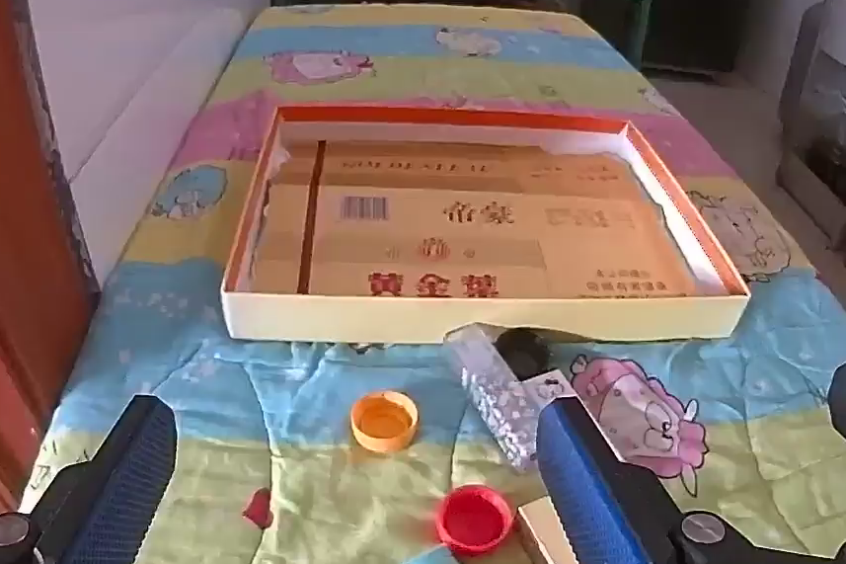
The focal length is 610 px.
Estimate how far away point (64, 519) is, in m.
0.073
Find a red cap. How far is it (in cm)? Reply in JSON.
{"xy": [474, 518], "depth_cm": 23.9}
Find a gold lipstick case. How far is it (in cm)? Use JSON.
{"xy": [556, 560], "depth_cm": 20.8}
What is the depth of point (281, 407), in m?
0.290
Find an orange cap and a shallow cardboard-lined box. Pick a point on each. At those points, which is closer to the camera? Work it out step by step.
Orange cap: at (385, 422), depth ≈ 27.9 cm
Shallow cardboard-lined box: at (477, 325), depth ≈ 31.4 cm
Compare the depths: 27.9 < 31.4
Closer to the camera: orange cap
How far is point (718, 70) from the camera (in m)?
2.167
